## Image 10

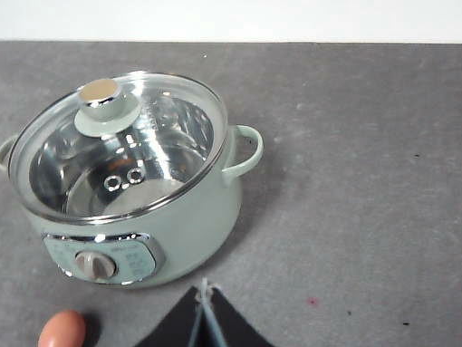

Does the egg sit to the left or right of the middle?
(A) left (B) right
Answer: (A) left
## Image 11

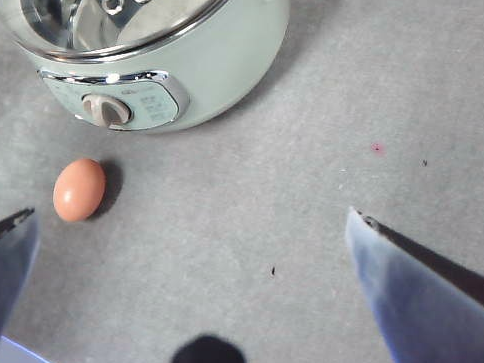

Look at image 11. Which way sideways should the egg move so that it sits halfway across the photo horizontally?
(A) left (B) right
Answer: (B) right
